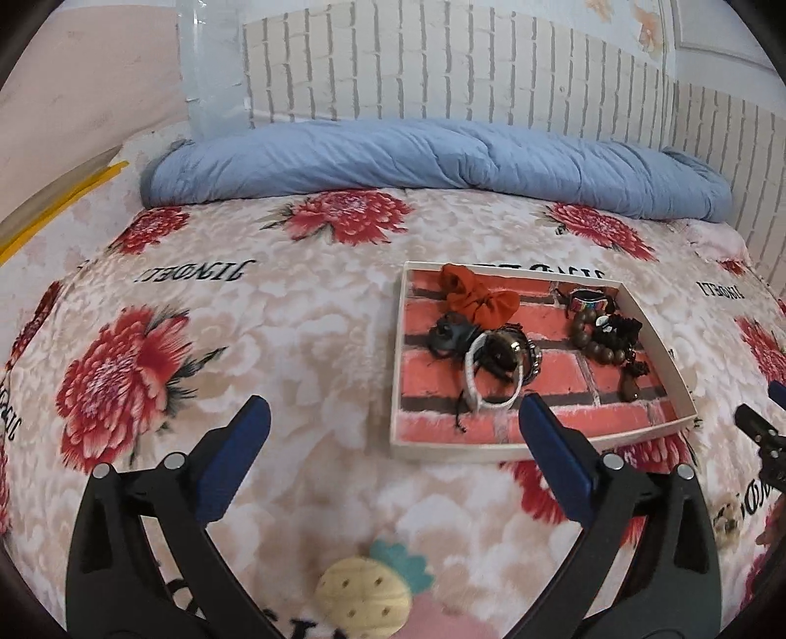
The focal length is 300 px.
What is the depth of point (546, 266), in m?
0.430
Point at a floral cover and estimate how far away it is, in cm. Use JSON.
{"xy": [211, 304], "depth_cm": 36.4}
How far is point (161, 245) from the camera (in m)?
0.537
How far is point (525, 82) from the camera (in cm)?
79.0
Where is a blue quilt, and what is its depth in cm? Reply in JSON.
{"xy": [631, 180], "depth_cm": 60.3}
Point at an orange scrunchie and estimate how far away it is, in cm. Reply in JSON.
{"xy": [487, 309], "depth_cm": 31.1}
